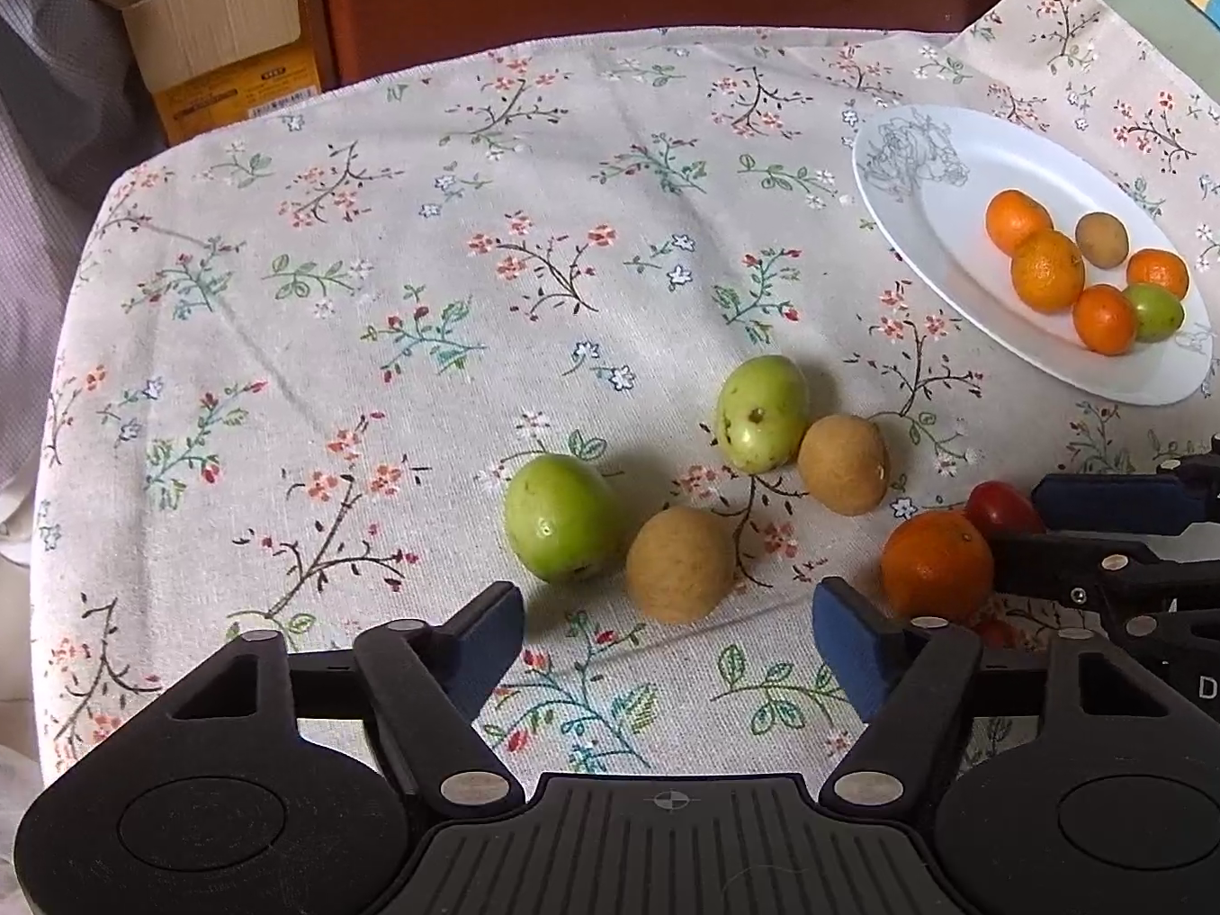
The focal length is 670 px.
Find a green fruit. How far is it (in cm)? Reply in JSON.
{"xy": [759, 416], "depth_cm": 18.5}
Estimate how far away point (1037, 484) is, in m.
0.21
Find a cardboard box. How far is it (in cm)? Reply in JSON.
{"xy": [219, 42], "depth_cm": 31.0}
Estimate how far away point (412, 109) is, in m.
0.28
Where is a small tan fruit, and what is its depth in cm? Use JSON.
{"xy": [844, 453], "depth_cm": 18.2}
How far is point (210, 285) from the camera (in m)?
0.21
